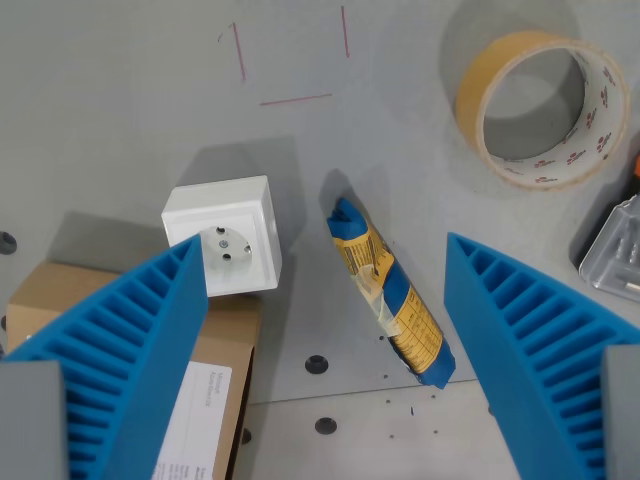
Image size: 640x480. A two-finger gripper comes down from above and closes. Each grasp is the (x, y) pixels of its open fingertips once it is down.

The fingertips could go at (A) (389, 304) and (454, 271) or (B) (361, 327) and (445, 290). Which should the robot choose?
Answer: B

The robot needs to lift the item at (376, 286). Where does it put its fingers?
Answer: [[358, 306], [422, 273]]

